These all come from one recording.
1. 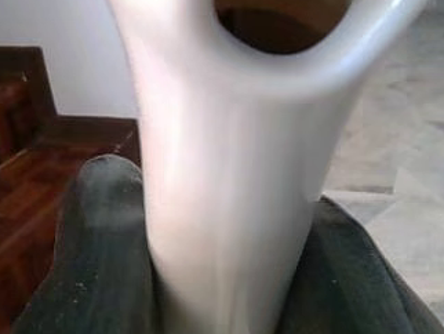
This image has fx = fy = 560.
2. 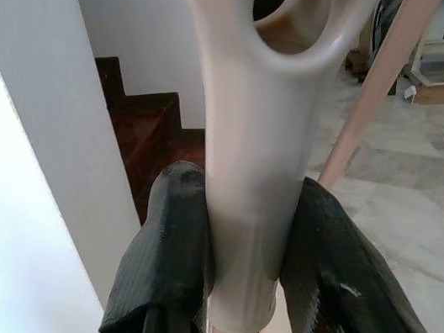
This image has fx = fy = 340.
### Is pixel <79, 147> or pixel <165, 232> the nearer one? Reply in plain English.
Pixel <165, 232> is nearer.

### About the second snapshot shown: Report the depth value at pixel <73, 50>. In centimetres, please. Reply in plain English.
36.5 cm or so.

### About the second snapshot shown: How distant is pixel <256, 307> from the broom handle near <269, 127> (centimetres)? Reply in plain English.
roughly 5.9 cm

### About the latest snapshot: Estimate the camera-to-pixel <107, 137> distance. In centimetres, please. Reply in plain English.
Close to 44.1 cm.

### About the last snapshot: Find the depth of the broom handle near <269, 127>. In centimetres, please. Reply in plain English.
About 6.0 cm.

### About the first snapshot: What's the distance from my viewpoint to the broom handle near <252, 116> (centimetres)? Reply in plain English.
The broom handle near <252, 116> sits about 5.6 cm away.

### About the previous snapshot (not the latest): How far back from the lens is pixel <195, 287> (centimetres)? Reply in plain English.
Looks like 7.0 cm.

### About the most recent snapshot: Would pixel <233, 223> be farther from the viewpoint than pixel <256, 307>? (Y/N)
N

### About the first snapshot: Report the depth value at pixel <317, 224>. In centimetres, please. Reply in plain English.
It's roughly 7.9 cm from the lens.

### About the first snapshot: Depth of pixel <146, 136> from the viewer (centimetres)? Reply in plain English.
Maybe 6.1 cm.

